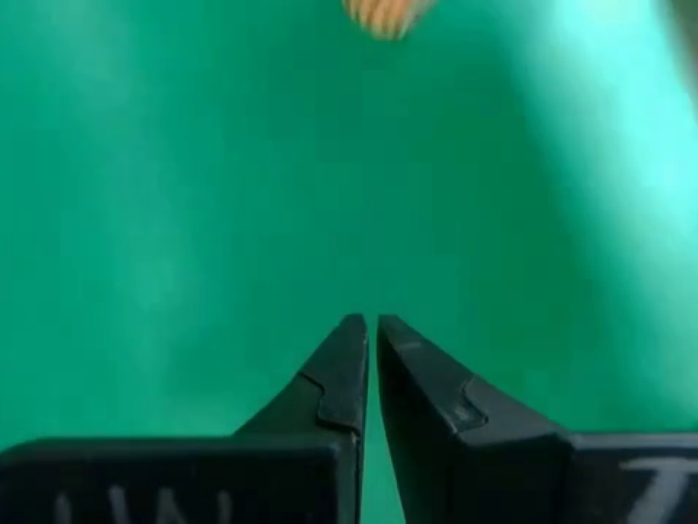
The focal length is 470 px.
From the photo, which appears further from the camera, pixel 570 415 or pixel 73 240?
pixel 570 415

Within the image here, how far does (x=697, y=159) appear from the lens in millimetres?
354

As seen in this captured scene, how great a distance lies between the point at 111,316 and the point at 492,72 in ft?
0.949

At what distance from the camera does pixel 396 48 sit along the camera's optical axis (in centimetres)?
31.3

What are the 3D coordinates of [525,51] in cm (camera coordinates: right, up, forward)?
(12.4, 14.8, 33.4)

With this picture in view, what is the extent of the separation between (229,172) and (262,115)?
42mm

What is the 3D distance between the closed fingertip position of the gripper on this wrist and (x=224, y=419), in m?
0.188

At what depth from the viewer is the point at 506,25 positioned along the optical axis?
0.333m

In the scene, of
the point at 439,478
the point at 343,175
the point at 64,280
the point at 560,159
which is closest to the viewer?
the point at 439,478

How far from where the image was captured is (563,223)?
0.325 m

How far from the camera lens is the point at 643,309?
0.331m

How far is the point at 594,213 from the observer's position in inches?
13.04

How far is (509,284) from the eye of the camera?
312 mm

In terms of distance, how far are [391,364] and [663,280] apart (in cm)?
32.8

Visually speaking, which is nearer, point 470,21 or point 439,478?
point 439,478

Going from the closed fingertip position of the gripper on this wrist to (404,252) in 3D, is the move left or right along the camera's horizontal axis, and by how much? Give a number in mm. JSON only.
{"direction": "right", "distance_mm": 28}

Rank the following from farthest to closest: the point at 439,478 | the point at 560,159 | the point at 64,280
the point at 560,159
the point at 64,280
the point at 439,478

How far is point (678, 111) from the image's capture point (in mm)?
356

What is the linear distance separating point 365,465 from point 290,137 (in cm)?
20.2

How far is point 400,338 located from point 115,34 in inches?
11.08

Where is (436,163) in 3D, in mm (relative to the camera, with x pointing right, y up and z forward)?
(57, 64, 310)

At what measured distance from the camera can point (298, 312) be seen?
0.279m

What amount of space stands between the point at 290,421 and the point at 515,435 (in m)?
0.028

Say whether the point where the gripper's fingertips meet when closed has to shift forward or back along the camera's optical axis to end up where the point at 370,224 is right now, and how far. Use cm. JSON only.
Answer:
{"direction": "forward", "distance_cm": 18.6}

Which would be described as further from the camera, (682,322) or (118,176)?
(682,322)

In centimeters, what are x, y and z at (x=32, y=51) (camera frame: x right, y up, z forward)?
(-18.3, 12.2, 26.4)

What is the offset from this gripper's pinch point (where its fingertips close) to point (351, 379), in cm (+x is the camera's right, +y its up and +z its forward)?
(-0.7, 0.0, -3.6)
